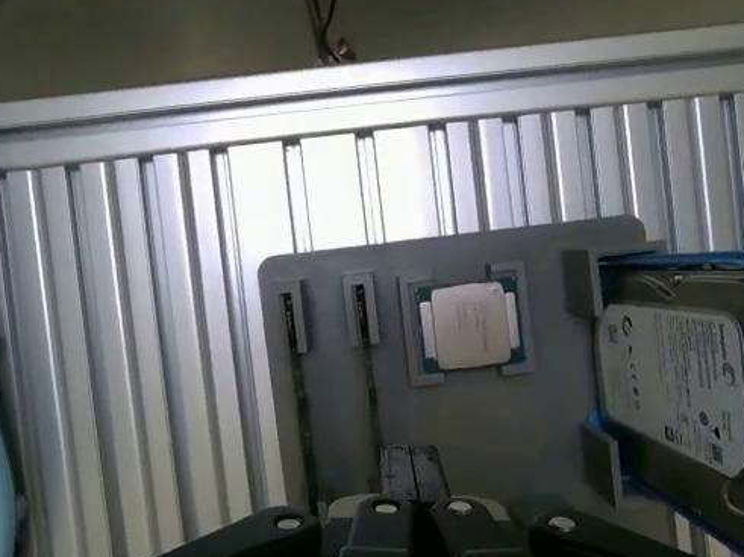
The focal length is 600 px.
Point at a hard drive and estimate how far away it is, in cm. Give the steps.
Pixel: (706, 350)
Edges: (705, 267), (724, 539)
Size in the image = √((724 − 705)² + (539 − 267)²) = 273 px
True size ≈ 10.1 cm
Distance = focal length × true size ÷ size in the image = 600 × 10.1 ÷ 273 = 22.2 cm
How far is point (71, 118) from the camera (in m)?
0.320
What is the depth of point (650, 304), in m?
0.250
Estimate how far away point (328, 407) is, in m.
0.317
